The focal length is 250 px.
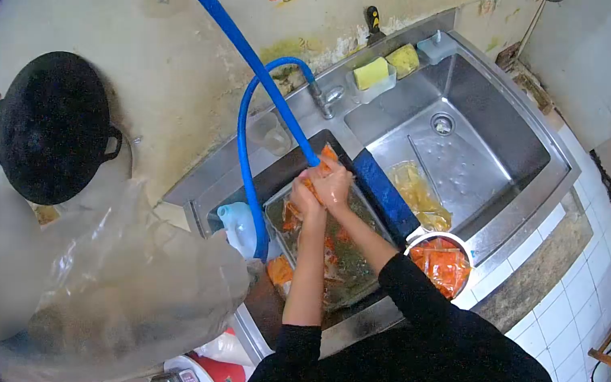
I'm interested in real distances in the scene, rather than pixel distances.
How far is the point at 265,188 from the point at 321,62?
1.507 feet

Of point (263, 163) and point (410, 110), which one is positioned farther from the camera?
point (410, 110)

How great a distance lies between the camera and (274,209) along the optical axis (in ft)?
2.866

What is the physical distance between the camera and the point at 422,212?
0.840 metres

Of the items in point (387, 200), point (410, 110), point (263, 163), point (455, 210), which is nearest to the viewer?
point (387, 200)

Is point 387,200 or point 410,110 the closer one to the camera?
point 387,200

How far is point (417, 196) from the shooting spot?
845mm

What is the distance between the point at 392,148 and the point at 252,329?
839mm

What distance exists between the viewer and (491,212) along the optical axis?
2.500ft

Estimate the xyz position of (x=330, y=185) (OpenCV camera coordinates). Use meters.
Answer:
(0.051, -0.011, 0.507)

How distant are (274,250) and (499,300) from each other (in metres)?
1.306

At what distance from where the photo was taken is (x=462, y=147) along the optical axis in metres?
0.856

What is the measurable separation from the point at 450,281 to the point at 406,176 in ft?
1.721

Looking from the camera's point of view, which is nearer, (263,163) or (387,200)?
(387,200)

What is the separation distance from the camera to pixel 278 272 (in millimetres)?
928

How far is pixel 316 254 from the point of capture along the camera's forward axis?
0.449 m

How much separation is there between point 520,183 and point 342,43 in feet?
2.835

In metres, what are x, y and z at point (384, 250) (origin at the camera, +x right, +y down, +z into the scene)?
(0.141, 0.108, 0.419)

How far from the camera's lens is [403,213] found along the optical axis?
58.6cm

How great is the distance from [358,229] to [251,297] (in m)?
0.456

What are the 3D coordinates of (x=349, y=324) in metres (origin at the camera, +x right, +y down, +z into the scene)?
(0.106, 0.346, 0.566)

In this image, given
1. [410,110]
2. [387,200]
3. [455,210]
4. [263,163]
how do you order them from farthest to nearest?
[410,110]
[455,210]
[263,163]
[387,200]

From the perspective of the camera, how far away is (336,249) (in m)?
0.777
